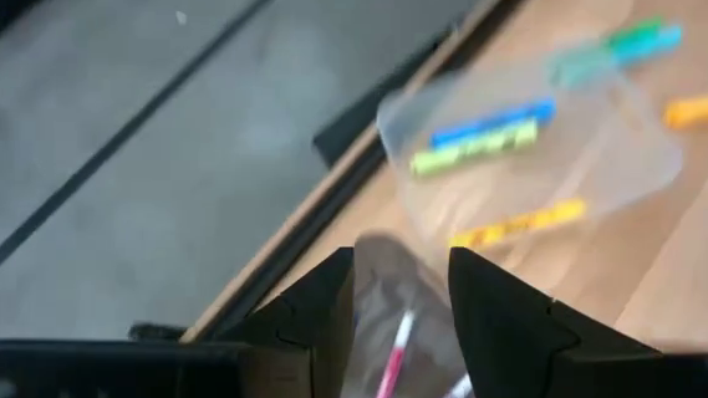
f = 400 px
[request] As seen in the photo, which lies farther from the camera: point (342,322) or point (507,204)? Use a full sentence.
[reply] Between point (342,322) and point (507,204), the object deeper in the scene is point (507,204).
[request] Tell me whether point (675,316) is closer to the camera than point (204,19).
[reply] yes
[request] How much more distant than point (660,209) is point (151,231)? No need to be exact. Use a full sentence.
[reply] The range offset of point (151,231) beyond point (660,209) is 1.11 m.
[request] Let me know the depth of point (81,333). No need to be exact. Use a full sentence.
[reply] The camera sees point (81,333) at a depth of 1.34 m.
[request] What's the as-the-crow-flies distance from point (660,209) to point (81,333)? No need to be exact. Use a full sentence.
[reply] Point (660,209) and point (81,333) are 1.60 m apart.
